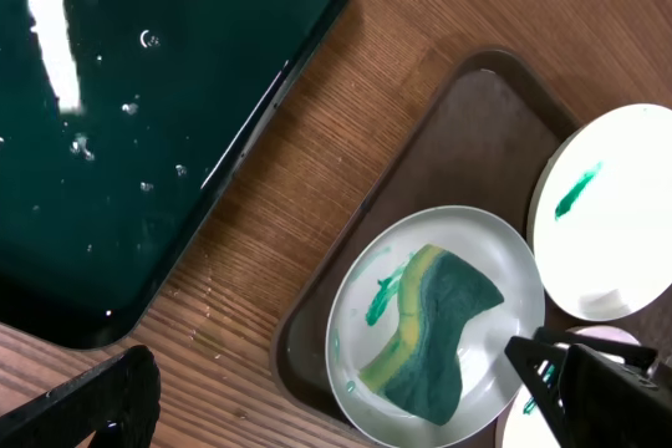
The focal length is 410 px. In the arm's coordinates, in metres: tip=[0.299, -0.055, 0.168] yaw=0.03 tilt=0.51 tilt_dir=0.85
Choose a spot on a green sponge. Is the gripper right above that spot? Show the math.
Green sponge: at (447, 291)
Going straight down, the gripper lands at: (259, 252)
Offset right in the picture ≈ 0.122 m
Offset up in the picture ≈ -0.029 m
Picture right, in the arm's axes = (cos(yaw), sin(yaw)) = (cos(0.03), sin(0.03)) = (1.000, 0.030)
Picture up, in the arm's axes = (-sin(yaw), cos(yaw)) = (-0.030, 1.000)
Move = offset right * picture right + offset up * picture up = 0.122 * (1.000, 0.030) + (-0.029) * (-0.030, 1.000) = (0.123, -0.025) m
Goal = tip + move = (0.299, -0.055) + (0.123, -0.025) = (0.422, -0.080) m
Distance to move = sqrt(0.123^2 + (-0.025)^2) = 0.126 m
Lined up (within 0.02 m)? 0.126 >= 0.02, so no
